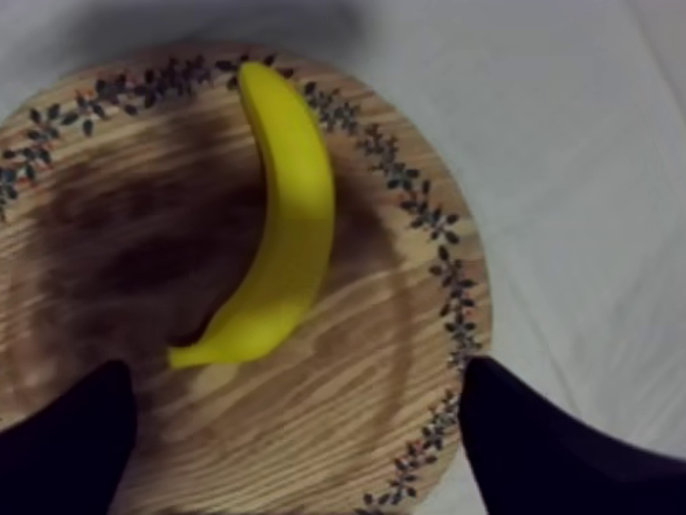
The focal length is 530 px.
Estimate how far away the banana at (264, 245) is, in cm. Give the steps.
Actual size ≈ 12.5 cm
Opposite edges: (235, 363), (301, 96)
Apparent size = √((301 − 235)² + (363 − 96)²) = 275 px
Distance from the camera = focal length × actual size ÷ apparent size = 530 × 12.5 ÷ 275 = 24.1 cm
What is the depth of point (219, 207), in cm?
25.5
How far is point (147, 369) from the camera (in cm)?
25.5
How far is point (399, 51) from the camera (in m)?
0.269
